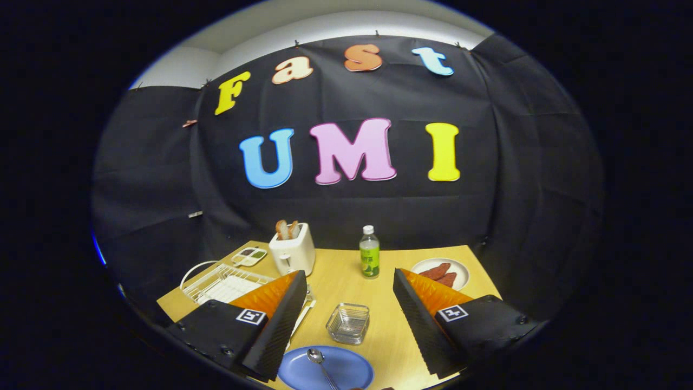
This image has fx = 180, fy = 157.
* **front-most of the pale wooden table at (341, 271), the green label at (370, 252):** the green label
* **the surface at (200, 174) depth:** 32 inches
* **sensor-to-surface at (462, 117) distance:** 24 inches
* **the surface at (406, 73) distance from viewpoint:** 23 inches
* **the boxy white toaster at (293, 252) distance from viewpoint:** 21 inches
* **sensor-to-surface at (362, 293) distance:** 18 inches
